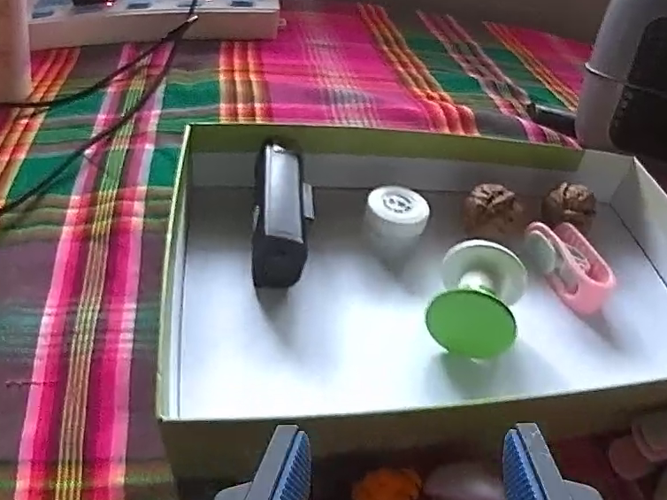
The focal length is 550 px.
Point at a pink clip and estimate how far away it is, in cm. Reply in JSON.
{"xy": [575, 271], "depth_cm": 23.3}
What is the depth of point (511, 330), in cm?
19.1
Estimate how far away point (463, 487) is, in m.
0.148
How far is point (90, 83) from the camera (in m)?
0.294
